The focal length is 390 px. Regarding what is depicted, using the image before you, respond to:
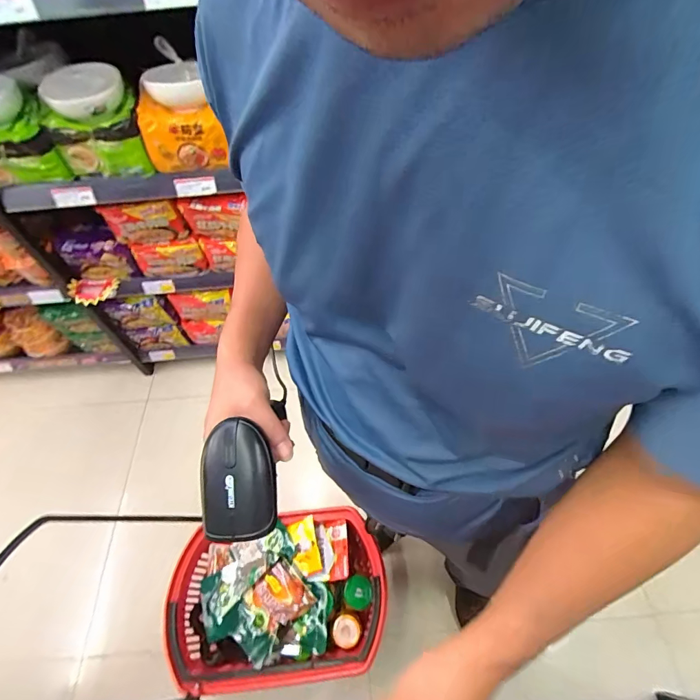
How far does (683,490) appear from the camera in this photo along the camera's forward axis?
0.941ft

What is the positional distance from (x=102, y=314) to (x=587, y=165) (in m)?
1.44

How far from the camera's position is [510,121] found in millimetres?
153

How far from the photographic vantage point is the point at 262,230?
0.997 ft

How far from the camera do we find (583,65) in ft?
0.44

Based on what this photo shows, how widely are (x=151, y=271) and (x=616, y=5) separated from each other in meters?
1.17

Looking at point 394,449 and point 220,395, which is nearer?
point 394,449

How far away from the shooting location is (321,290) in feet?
0.94

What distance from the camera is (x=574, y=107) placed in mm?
140

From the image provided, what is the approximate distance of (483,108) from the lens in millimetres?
155

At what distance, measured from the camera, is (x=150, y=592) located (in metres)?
1.24

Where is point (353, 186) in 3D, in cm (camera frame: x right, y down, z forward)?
(0.2, -9.1, 21.6)

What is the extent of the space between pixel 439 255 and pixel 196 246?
1.03m

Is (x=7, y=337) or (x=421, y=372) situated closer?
(x=421, y=372)

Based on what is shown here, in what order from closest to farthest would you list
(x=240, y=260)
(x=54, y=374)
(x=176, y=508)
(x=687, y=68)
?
(x=687, y=68), (x=240, y=260), (x=176, y=508), (x=54, y=374)

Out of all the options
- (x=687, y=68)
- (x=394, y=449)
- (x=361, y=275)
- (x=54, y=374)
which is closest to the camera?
(x=687, y=68)

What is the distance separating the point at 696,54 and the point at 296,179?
18.6 cm

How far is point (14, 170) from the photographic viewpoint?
90.9 centimetres

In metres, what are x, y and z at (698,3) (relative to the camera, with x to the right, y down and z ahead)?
(0.107, -0.106, 0.119)

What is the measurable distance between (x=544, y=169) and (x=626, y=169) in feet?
0.09

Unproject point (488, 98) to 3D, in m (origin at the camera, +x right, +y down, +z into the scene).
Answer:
(0.054, -0.099, 0.152)

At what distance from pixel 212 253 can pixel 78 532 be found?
2.770 feet

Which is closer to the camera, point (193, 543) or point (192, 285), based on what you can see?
point (193, 543)
